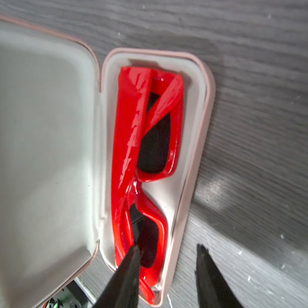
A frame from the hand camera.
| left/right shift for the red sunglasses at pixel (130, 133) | 22 millimetres left |
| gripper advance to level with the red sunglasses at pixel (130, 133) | 22 millimetres |
